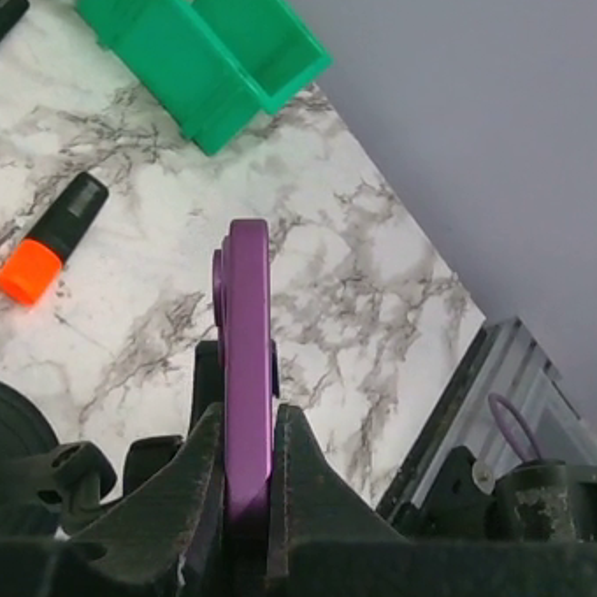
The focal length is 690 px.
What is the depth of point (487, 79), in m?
0.639
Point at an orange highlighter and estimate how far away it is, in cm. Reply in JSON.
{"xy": [35, 262], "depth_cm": 39.3}
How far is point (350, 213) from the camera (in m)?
0.641
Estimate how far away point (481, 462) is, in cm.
62.2
